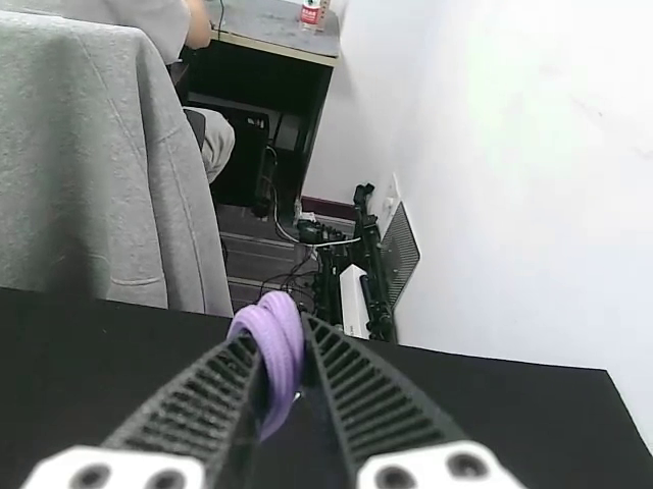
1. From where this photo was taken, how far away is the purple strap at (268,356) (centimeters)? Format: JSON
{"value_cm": 11.1}
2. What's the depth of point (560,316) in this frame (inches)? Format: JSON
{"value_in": 27.8}
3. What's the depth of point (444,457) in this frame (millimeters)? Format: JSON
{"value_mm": 76}
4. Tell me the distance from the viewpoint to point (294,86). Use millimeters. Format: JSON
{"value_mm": 1735}
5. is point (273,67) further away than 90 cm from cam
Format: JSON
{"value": true}
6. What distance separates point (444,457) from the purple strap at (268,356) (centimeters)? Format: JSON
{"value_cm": 4.9}
